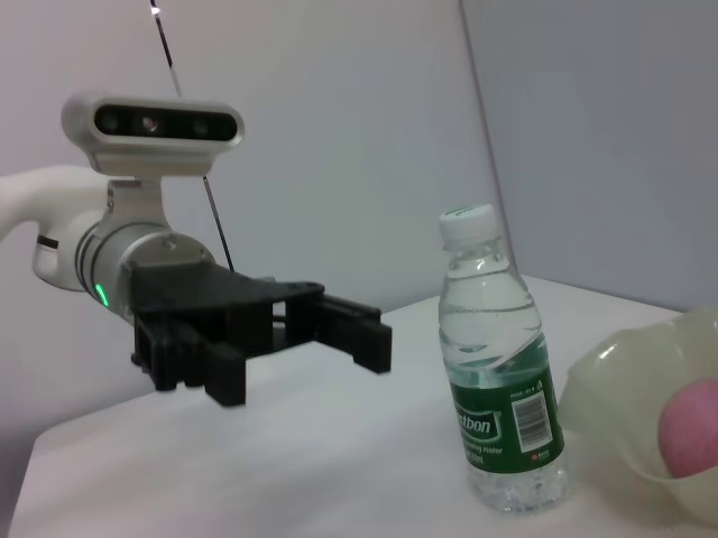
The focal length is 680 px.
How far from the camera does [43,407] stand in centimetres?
74.9

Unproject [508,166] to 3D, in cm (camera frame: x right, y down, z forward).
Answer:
(17.3, -12.8, 83.0)

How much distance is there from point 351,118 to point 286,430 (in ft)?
1.31

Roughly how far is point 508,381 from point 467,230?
8.6cm

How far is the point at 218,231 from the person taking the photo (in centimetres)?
79.3

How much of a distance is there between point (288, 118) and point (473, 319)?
0.49 metres

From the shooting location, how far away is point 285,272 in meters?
0.82

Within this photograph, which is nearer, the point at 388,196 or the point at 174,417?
the point at 174,417

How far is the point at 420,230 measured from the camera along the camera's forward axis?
86.3 cm

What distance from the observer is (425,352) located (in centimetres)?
68.4

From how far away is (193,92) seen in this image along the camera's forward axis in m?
0.76

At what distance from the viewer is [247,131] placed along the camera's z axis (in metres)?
0.78

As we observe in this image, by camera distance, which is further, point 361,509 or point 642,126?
point 642,126

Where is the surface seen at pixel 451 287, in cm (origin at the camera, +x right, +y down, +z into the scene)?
(4.8, 0.9, 38.4)

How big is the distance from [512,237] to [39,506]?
60.0 cm

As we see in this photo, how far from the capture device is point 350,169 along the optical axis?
32.46 inches

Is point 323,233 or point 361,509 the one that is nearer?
point 361,509
